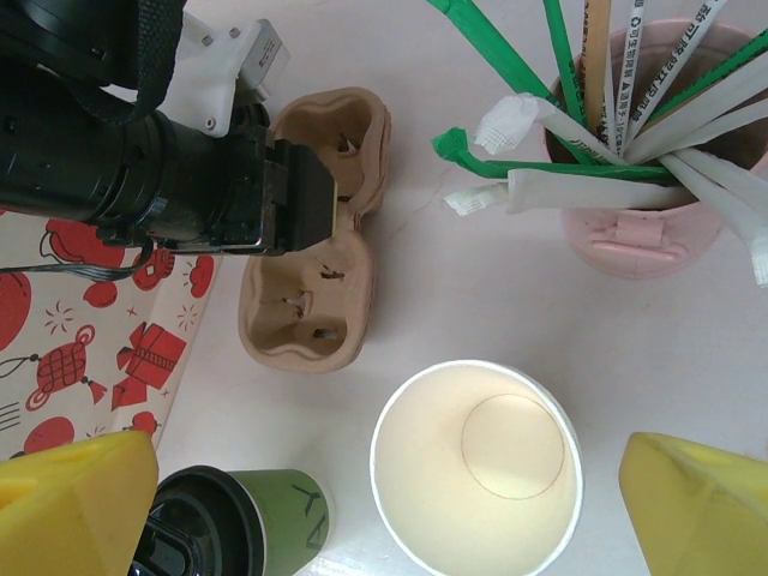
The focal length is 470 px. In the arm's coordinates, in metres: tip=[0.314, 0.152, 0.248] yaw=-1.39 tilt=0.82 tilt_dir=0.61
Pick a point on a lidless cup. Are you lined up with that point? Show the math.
Lidless cup: at (479, 469)
Spot straight below the gripper: (530, 428)
Gap right in the picture: about -0.032 m
Gap up in the picture: about -0.025 m
Picture right, in the arm's axes = (cos(yaw), sin(yaw)) = (cos(-1.39), sin(-1.39)) = (0.180, -0.984)
Picture up, in the arm's axes = (-sin(yaw), cos(yaw)) = (0.984, 0.180)
Move = gap right * picture right + gap up * picture up = -0.032 * (0.180, -0.984) + (-0.025) * (0.984, 0.180) = (-0.030, 0.027) m
Target = tip + move = (0.314, 0.152) + (-0.030, 0.027) = (0.284, 0.179) m
Distance to move = sqrt((-0.030)^2 + 0.027^2) = 0.040 m
Lined up (within 0.02 m)? 0.040 >= 0.02, so no
